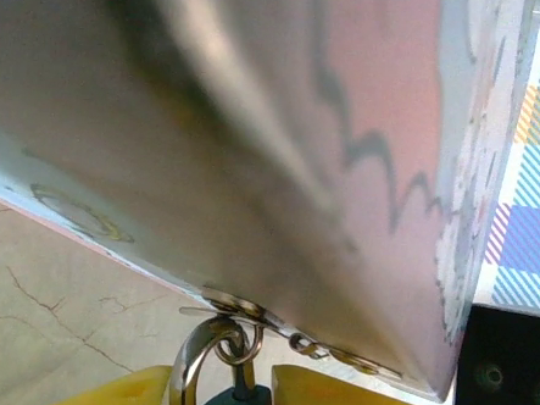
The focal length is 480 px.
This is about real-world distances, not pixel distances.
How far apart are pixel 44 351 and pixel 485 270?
0.687m

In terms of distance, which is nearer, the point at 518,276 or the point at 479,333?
the point at 479,333

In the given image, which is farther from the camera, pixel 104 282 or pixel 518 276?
pixel 518 276

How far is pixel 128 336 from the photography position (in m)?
0.124

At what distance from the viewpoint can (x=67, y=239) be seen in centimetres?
10.0

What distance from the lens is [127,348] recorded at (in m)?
0.125

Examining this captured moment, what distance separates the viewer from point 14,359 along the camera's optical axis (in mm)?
92

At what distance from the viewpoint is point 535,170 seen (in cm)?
70.0

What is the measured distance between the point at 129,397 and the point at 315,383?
1.20 inches

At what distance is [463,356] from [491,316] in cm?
1.6

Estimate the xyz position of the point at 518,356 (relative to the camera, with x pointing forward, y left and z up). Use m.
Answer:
(0.146, -0.072, -0.045)

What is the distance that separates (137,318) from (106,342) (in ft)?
0.038

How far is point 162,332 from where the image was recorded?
5.43 inches

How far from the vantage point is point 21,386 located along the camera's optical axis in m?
0.095

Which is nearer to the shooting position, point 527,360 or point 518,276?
point 527,360

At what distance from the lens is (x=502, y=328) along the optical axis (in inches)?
5.88

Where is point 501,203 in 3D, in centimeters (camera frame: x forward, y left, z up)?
(70.5, -32.2, -0.1)

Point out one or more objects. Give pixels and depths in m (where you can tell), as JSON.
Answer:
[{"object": "small ring", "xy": [232, 338]}, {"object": "silvery shackle", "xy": [189, 383], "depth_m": 0.077}]
